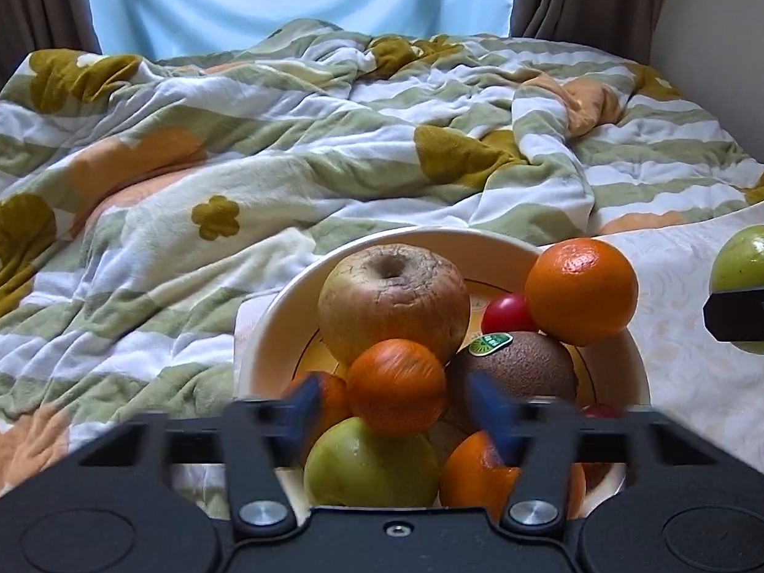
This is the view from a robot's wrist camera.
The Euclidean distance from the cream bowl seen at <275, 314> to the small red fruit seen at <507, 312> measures 11.8 centimeters.
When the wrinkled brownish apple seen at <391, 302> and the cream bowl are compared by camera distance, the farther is the cream bowl.
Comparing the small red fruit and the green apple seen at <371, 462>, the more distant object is the small red fruit.
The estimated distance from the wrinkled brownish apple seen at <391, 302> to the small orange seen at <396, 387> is 5.1 centimeters.
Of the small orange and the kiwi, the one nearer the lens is the small orange.
